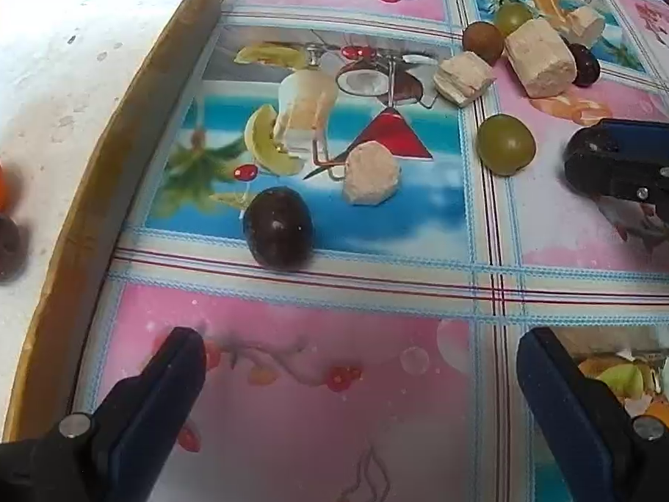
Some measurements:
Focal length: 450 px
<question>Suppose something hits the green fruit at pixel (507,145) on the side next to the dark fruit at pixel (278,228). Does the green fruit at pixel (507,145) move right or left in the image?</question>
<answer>Right</answer>
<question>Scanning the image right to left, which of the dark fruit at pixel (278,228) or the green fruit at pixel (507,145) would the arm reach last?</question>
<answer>The dark fruit</answer>
